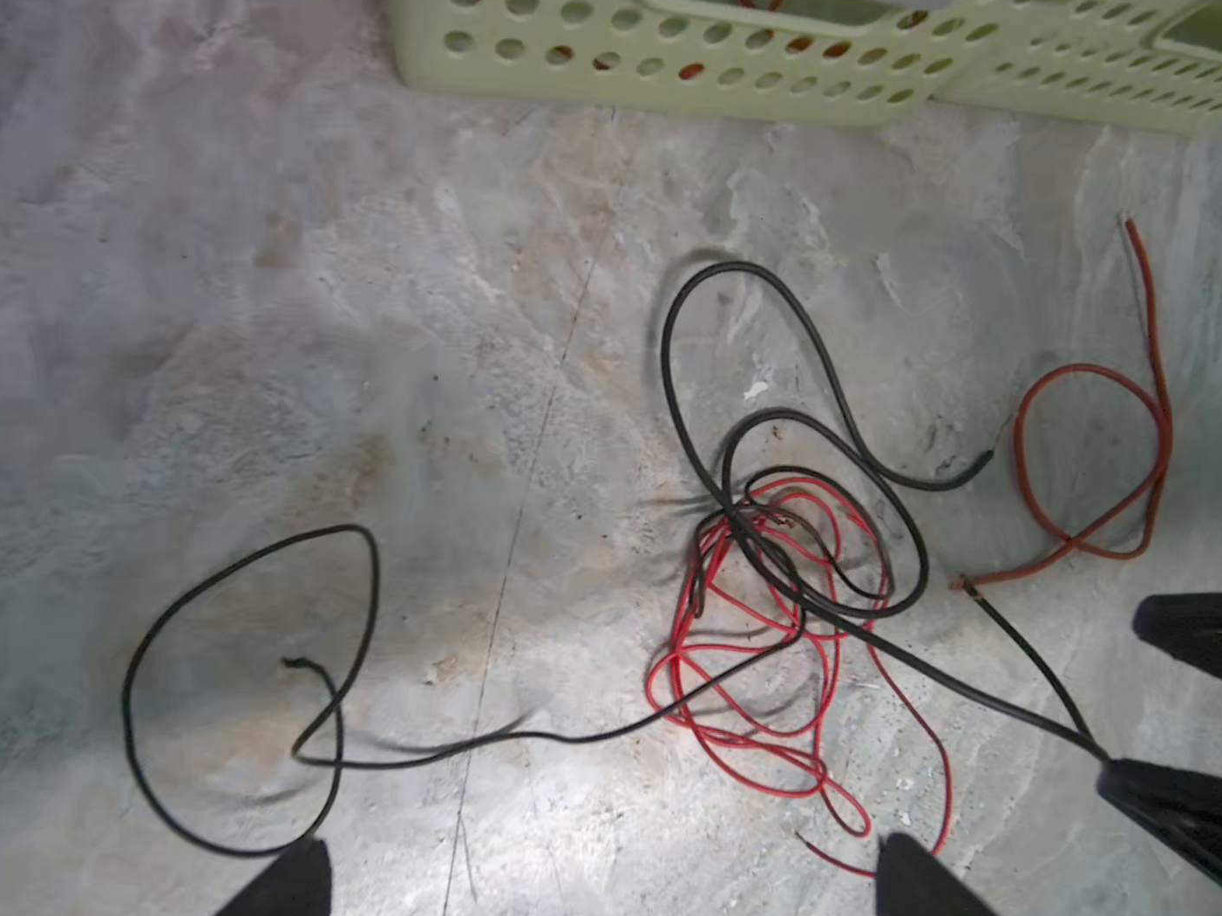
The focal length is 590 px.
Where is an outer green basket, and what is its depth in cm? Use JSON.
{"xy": [841, 61], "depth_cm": 19.1}
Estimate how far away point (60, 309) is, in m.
0.150
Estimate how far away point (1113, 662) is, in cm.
27.9
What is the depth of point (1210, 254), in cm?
31.5
